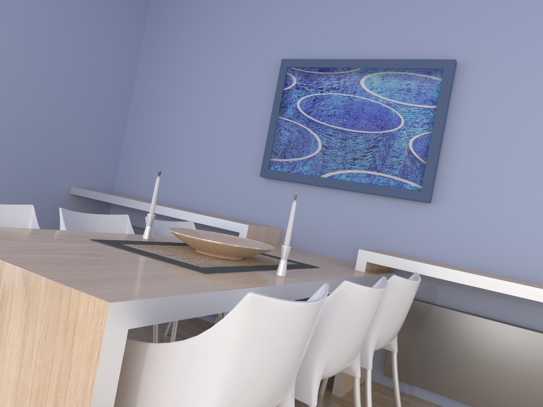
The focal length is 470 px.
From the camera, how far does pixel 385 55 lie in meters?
3.22

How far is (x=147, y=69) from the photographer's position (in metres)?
4.34

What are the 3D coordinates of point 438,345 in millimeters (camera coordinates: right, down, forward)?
(989, 845, 2790)

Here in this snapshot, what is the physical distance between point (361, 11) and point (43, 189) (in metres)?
2.81

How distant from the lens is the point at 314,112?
3362 mm

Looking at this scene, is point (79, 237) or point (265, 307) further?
point (79, 237)

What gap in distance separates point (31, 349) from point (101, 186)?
10.9ft

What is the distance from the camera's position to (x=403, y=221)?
304 centimetres

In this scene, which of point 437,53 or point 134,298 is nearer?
point 134,298

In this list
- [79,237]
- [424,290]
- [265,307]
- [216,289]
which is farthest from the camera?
[424,290]

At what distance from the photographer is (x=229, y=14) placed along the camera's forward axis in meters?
3.92

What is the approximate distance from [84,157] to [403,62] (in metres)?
2.71

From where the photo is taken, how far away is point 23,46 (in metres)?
3.46

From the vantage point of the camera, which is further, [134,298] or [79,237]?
[79,237]

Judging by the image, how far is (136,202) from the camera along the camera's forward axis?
360 cm

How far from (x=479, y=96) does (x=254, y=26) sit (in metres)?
1.84

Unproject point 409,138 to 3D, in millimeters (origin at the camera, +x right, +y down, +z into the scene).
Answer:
(883, -419, 3007)

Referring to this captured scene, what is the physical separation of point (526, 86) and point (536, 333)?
55.6 inches

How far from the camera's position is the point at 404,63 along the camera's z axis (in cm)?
307

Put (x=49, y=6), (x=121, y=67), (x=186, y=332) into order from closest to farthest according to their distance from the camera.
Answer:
1. (x=186, y=332)
2. (x=49, y=6)
3. (x=121, y=67)

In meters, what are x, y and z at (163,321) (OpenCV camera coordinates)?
(-0.27, 0.29, 1.17)

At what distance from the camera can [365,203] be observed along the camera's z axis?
318 centimetres

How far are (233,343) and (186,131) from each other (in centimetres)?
319
